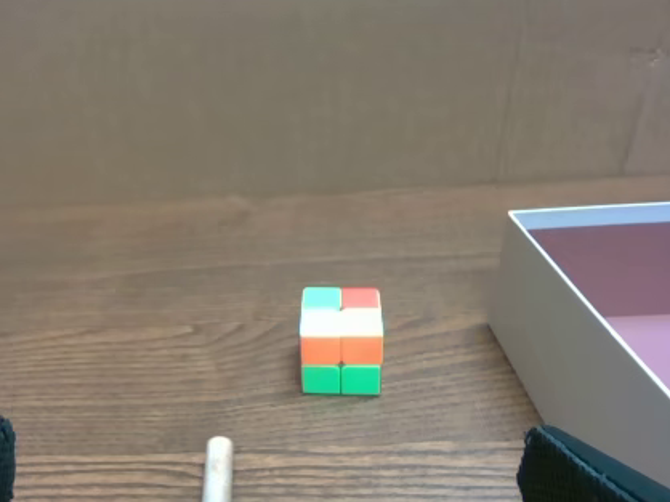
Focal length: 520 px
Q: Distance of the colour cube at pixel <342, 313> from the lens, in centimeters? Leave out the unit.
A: 32.2
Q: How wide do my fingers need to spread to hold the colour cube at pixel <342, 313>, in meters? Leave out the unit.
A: 0.048
